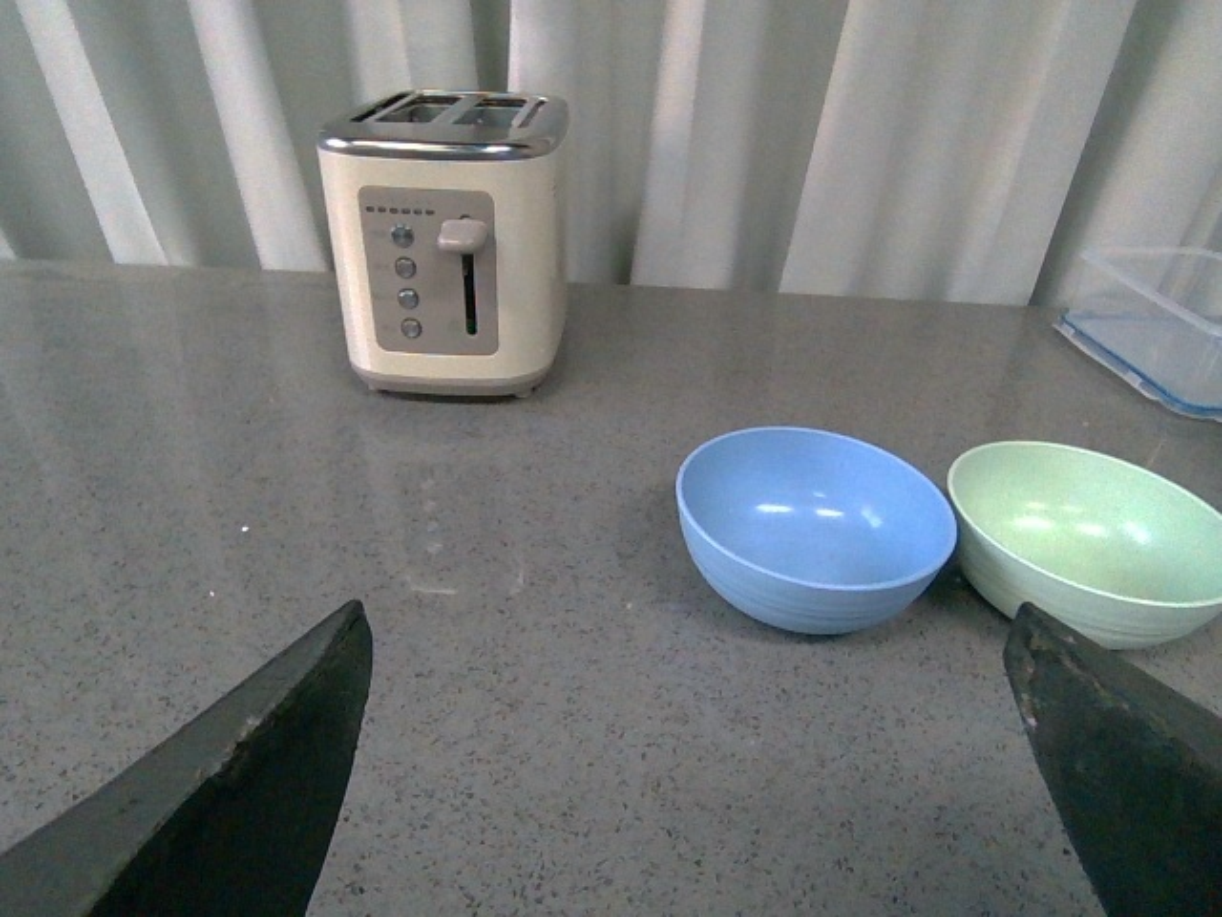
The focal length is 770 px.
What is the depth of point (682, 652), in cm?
35.0
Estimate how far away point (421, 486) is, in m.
0.460
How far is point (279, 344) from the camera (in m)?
0.635
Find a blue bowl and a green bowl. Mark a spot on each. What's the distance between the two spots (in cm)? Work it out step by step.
Blue bowl: pixel (816, 526), depth ≈ 41.4 cm
Green bowl: pixel (1087, 539), depth ≈ 41.2 cm
Difference in the image plane ≈ 14.9 cm
Depth difference = 41.4 - 41.2 = 0.2 cm
Straight-line distance = sqrt(difference in the image plane^2 + depth difference^2) = sqrt(14.9^2 + 0.2^2) = 14.9 cm
